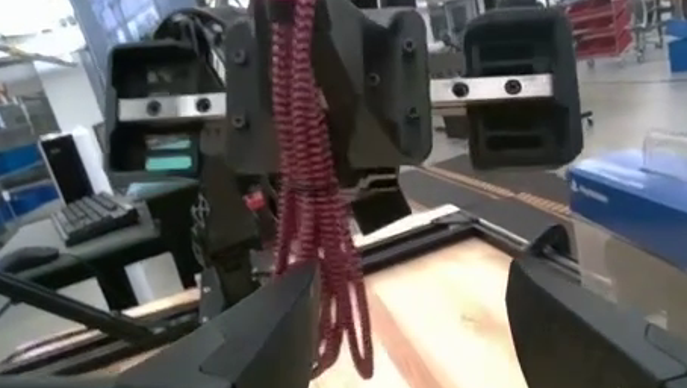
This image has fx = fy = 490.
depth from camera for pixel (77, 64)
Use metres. Approximately 4.864 m.
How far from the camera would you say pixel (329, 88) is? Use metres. Approximately 0.139 m.
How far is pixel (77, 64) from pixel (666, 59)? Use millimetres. Approximately 6161 mm.
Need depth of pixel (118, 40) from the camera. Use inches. Approximately 48.3 in.
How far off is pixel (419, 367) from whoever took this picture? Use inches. Approximately 19.4 in.
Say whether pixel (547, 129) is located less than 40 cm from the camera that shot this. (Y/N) Y.
